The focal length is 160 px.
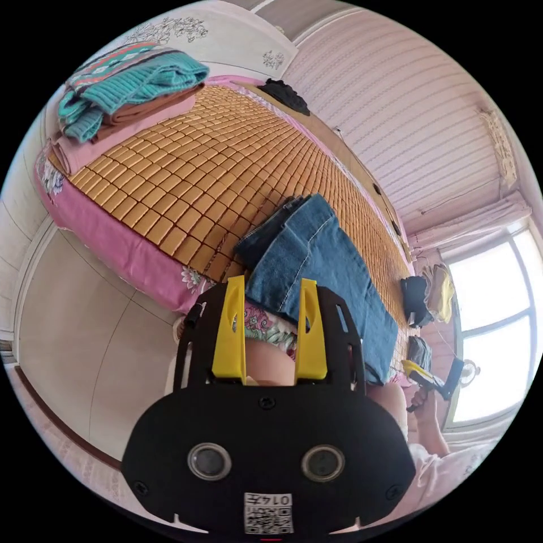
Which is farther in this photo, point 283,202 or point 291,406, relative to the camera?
point 283,202

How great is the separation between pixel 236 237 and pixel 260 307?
120 millimetres

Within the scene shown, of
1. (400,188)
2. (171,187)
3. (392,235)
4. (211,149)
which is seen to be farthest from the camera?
(400,188)

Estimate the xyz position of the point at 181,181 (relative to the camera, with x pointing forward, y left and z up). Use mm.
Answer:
(216, 161, 162)

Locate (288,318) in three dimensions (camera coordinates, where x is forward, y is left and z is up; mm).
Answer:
(256, -22, -70)

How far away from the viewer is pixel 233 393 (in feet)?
0.154

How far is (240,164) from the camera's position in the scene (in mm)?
298

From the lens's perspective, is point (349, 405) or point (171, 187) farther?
point (171, 187)

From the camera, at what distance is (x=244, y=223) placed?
0.868ft

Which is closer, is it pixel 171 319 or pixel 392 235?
pixel 171 319

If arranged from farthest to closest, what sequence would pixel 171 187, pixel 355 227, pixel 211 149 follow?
pixel 355 227 → pixel 211 149 → pixel 171 187

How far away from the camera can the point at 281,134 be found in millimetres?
483

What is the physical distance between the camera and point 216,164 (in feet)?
0.870

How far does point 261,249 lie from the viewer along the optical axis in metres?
0.248

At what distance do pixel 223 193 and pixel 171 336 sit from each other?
2.016 feet

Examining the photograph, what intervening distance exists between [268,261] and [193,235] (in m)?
0.120

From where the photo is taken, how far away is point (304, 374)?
2.37 inches

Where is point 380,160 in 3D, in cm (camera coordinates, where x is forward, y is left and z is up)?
(131.5, -125.1, 136.8)

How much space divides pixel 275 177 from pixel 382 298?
1.937 ft

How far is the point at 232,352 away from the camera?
0.067m

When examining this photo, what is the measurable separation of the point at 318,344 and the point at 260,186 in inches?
13.39

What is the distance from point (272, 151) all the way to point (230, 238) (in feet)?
1.165

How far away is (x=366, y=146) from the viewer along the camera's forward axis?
1.254 meters
